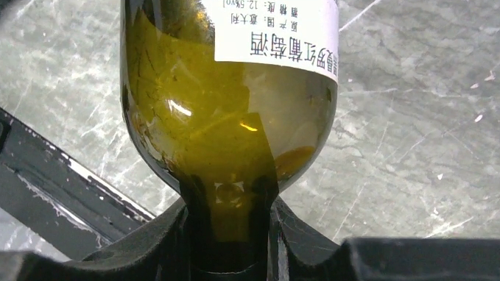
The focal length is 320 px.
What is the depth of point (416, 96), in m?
0.323
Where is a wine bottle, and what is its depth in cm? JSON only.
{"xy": [229, 43], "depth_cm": 8.0}
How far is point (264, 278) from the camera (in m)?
0.108
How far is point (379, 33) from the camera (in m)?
0.325
